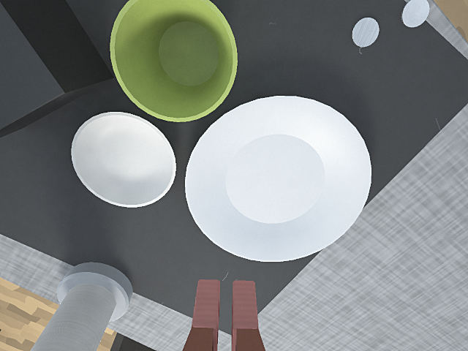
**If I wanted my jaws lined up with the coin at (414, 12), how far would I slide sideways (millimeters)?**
Right: 159 mm.

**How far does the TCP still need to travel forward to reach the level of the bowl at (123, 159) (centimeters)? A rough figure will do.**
~18 cm.

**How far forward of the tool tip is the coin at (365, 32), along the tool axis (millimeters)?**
~191 mm.

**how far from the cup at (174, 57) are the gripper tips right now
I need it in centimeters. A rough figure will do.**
~21 cm.

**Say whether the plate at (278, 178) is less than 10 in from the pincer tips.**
Yes.

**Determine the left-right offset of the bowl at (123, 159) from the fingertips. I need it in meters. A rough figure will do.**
Left: 0.11 m.

